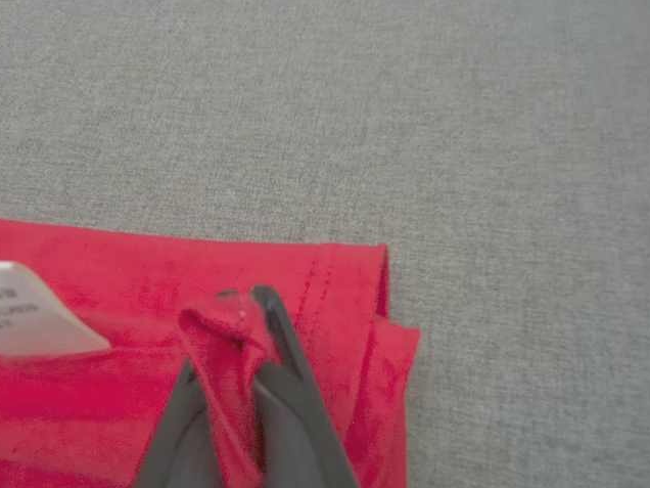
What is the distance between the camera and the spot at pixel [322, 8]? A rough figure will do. 21 centimetres.
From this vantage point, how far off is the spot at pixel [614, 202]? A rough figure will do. 15 centimetres.
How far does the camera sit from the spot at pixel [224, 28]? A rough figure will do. 21 centimetres.
